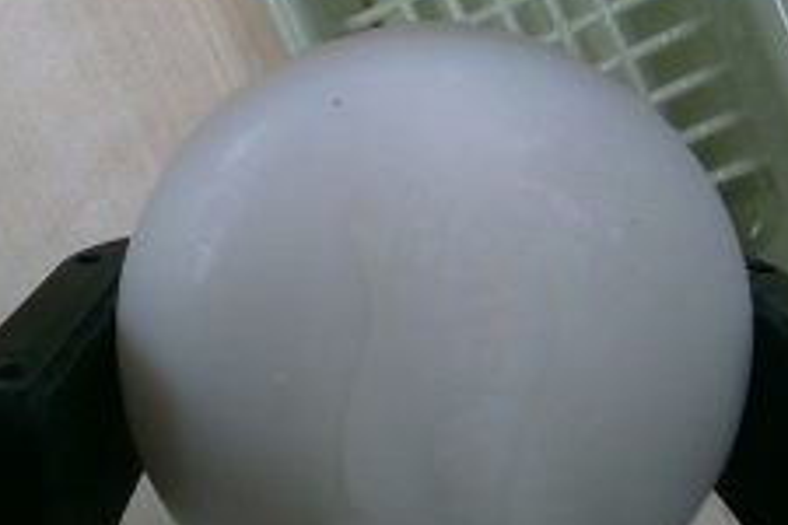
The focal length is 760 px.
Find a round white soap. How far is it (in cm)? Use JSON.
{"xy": [436, 323], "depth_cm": 6.6}
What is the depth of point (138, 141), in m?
0.17
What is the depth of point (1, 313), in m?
0.18
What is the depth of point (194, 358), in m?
0.07
